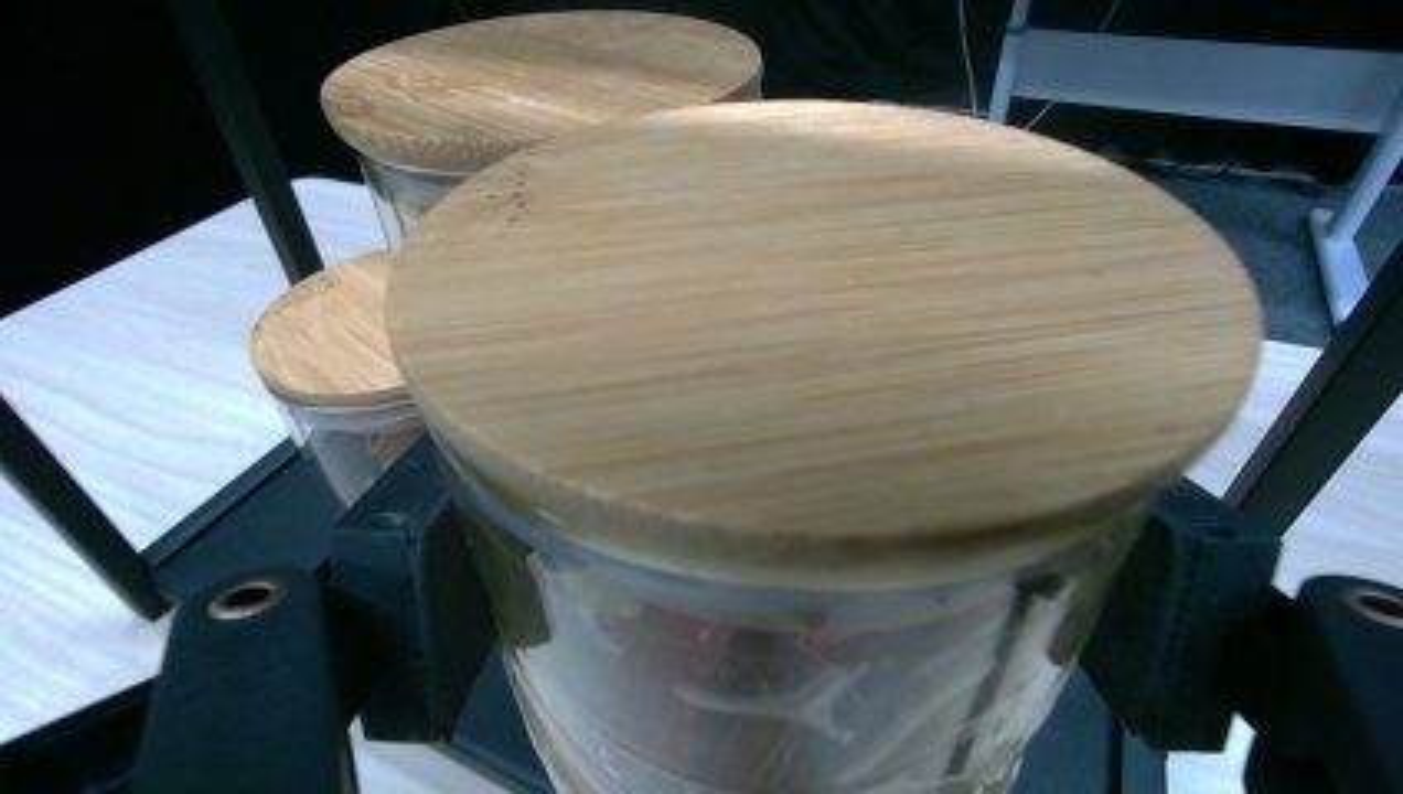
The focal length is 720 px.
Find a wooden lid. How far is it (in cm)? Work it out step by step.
Pixel: (805, 335)
Endpoints: (392, 339), (1259, 339)
Apparent size = 1259 - 392 = 867 px
Physical size ~ 6.4 cm
Distance = focal length * physical size / apparent size = 720 * 6.4 / 867 = 5.3 cm
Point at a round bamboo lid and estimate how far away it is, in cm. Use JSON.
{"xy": [319, 345], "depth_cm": 17.1}
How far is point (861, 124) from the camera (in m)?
0.08
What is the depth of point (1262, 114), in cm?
152.1
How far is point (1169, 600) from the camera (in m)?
0.07
